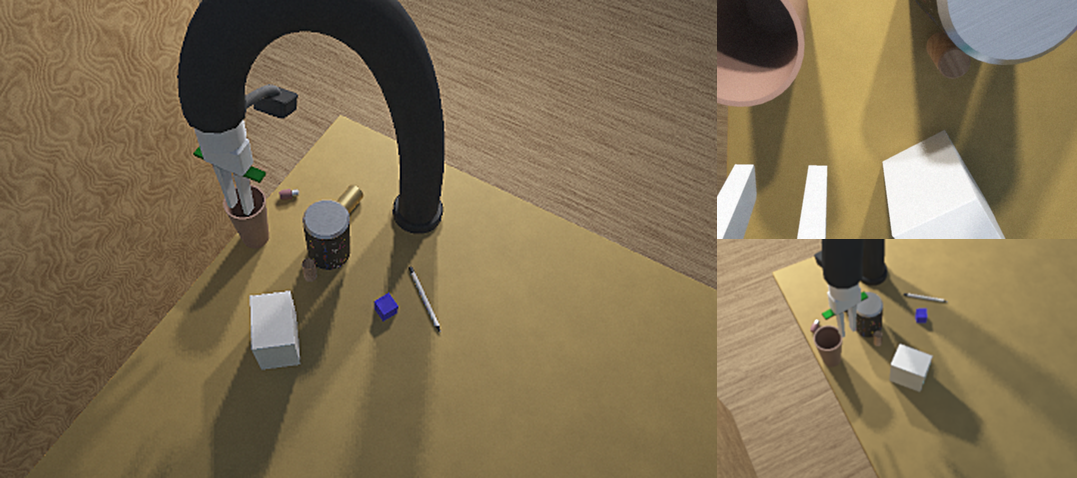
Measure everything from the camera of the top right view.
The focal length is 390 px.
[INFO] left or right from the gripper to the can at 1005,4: right
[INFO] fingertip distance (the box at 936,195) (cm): 15
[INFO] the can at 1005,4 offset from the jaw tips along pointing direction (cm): 5
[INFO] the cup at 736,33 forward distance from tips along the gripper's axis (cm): 13
